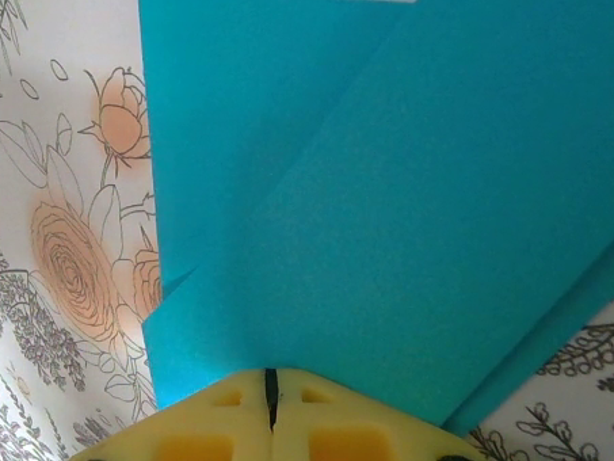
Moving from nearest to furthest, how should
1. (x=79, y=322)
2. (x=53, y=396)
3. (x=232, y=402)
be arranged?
(x=232, y=402) < (x=79, y=322) < (x=53, y=396)

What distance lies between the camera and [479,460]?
0.218ft

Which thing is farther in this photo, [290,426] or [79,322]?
[79,322]

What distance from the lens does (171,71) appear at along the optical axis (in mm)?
81

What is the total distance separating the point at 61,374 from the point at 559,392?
0.489 feet

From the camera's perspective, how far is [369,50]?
0.061 m

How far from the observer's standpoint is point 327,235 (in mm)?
75

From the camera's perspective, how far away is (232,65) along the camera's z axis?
0.074m

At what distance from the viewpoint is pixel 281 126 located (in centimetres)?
7.3

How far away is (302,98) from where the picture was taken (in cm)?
6.9

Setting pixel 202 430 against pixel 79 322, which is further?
pixel 79 322

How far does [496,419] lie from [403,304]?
19mm

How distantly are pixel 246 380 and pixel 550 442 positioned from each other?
4.3 cm

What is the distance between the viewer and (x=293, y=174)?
74 millimetres

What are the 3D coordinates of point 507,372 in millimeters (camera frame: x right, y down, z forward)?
(24, 17, 67)

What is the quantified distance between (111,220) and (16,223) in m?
0.052

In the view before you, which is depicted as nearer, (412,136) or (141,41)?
(412,136)

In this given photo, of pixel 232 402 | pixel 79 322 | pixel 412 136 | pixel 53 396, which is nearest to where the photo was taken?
pixel 412 136

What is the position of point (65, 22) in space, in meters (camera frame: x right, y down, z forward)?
(-0.046, -0.040, 0.095)

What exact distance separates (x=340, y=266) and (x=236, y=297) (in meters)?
0.023

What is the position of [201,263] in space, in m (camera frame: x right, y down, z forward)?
(-0.019, 0.006, 0.094)

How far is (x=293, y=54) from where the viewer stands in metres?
0.068
